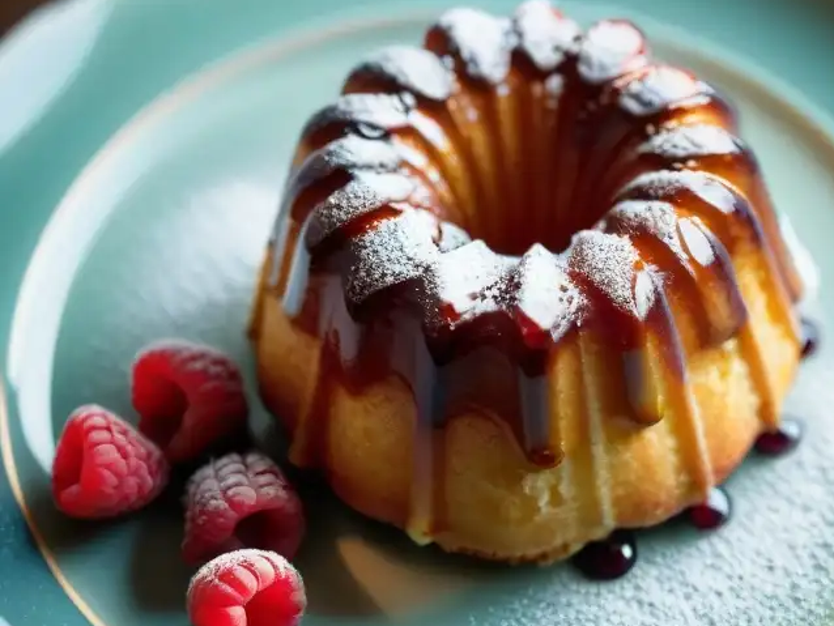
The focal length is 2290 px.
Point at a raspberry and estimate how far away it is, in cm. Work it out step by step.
Location: (241, 509)
Opposite edges: (186, 512), (301, 503)
Apparent size = sqrt((301 - 186)^2 + (512 - 503)^2) = 115 px
Real size: about 2.0 cm
Depth = focal length * real size / apparent size = 2290 * 2.0 / 115 = 39.8 cm
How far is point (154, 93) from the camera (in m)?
0.46
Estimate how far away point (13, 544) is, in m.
0.39
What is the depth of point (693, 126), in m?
0.42
